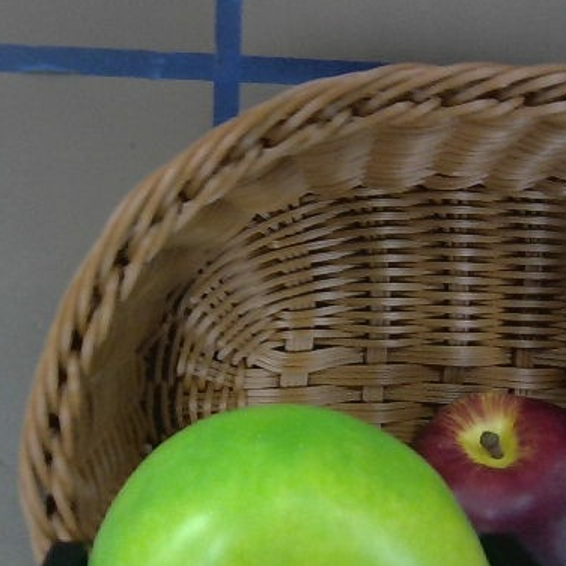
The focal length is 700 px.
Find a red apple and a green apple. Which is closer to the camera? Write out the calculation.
Red apple: pixel (530, 473), depth: about 23.7 cm
Green apple: pixel (286, 536), depth: about 12.7 cm
Compare the depths: 12.7 < 23.7
Answer: green apple
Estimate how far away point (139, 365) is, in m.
0.270
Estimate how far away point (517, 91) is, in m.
0.215
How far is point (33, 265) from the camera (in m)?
0.267
